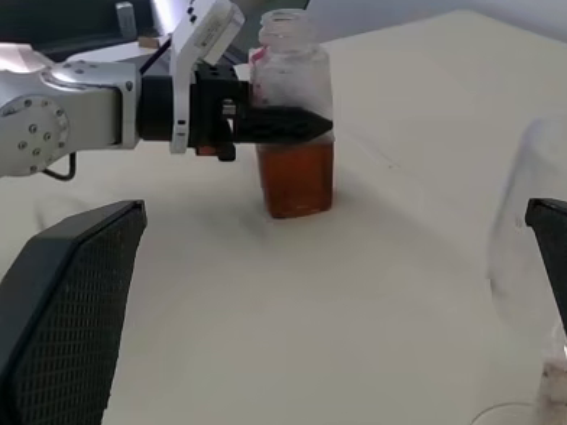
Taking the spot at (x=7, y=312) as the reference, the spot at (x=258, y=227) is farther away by 14.8 inches.
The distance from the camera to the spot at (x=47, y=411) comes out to 2.6 inches.
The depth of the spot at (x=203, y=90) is 15.4 inches.
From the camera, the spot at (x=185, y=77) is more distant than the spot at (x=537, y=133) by 7.0 inches.
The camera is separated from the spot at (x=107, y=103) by 15.0 inches.
